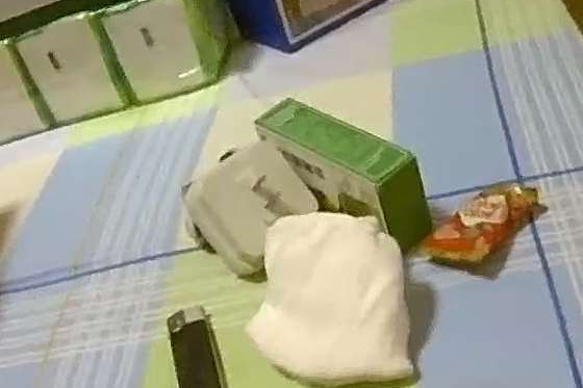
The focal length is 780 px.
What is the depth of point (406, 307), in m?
0.385
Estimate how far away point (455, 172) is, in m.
0.490
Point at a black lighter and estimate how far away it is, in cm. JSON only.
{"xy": [197, 368], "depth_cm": 40.4}
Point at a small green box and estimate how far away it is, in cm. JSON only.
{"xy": [348, 160], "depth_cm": 42.9}
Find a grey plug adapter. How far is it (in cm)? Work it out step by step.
Position in the image: (246, 207)
Endpoints: (209, 248), (287, 161)
Size in the image = √((287 − 209)² + (248 − 161)²) = 117 px
Physical size ≈ 6.9 cm
Distance = focal length × physical size ÷ size in the image = 780 × 6.9 ÷ 117 = 46.0 cm
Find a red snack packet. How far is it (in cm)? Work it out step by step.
Position in the image: (483, 221)
Endpoints: (464, 202), (502, 252)
Size in the image = √((502 − 464)² + (252 − 202)²) = 63 px
Physical size ≈ 3.6 cm
Distance = focal length × physical size ÷ size in the image = 780 × 3.6 ÷ 63 = 44.6 cm
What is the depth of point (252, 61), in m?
0.676
